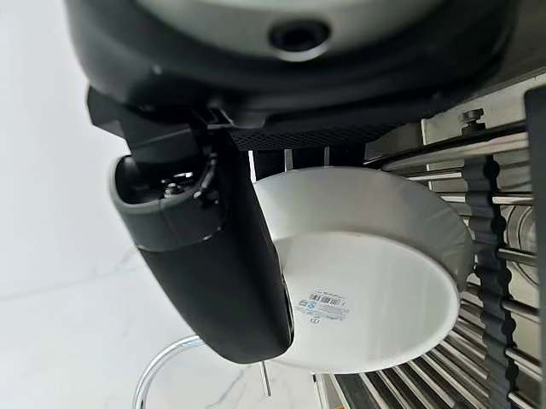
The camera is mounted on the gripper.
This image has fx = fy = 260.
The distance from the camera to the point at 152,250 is 6 centimetres.
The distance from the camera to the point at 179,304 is 7 centimetres.
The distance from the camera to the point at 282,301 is 8 centimetres.
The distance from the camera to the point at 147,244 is 6 centimetres.
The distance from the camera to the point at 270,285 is 8 centimetres.
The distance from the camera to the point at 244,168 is 7 centimetres.
